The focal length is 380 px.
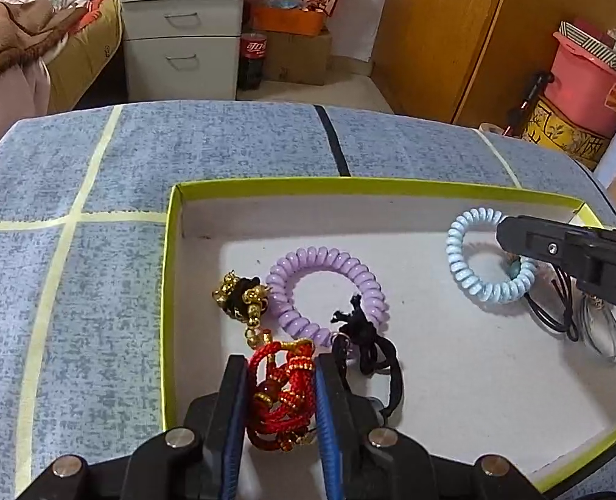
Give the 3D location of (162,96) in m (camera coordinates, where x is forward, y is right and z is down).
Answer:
(1.150, -0.493, -0.540)

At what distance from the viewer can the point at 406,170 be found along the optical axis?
245 mm

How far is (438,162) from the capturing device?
0.26m

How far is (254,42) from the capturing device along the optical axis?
3.952 ft

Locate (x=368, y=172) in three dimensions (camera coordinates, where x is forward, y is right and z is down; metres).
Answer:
(0.236, 0.039, -0.050)

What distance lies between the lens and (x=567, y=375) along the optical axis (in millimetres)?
159

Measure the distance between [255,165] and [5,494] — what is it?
21.3cm

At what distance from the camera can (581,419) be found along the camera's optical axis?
0.14 m

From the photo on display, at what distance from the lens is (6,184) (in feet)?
0.58

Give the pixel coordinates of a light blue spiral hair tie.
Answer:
(473, 265)

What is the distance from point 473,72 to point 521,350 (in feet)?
3.17

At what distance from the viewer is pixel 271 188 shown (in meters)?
0.17

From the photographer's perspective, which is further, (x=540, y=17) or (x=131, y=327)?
(x=540, y=17)

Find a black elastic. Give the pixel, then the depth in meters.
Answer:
[370, 356], 0.139 meters

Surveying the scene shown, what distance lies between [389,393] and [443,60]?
1.14m

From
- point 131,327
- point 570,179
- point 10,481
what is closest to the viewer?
point 10,481

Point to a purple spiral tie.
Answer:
[327,289]

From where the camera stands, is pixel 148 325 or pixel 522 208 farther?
pixel 522 208

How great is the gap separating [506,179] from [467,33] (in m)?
0.85

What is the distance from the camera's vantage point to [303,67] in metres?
1.40
